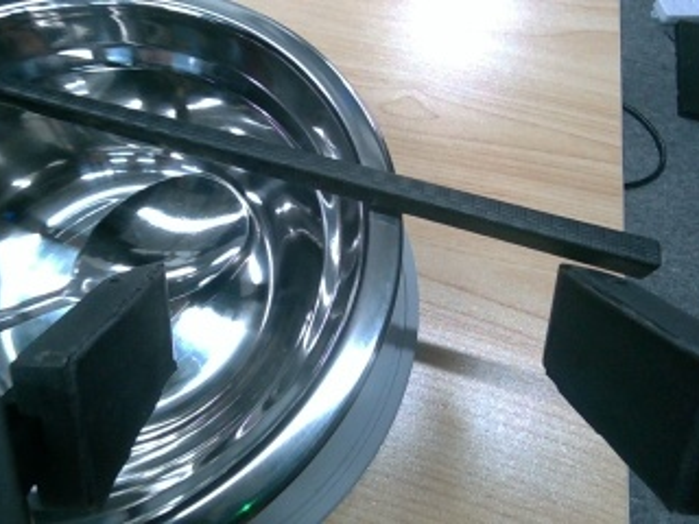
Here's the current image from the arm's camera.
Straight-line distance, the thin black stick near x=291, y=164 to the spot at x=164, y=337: 3.9cm.
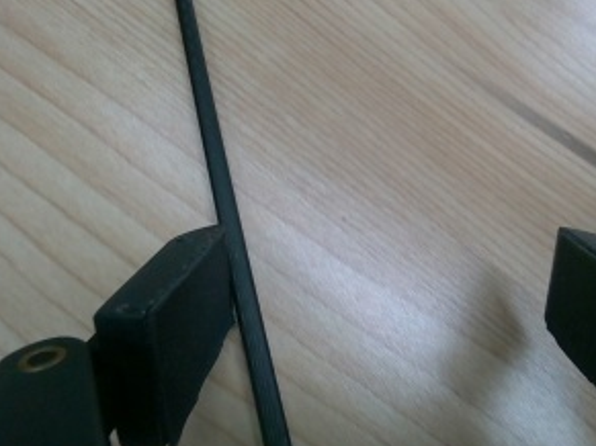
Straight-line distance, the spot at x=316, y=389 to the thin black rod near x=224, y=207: 4.9cm.
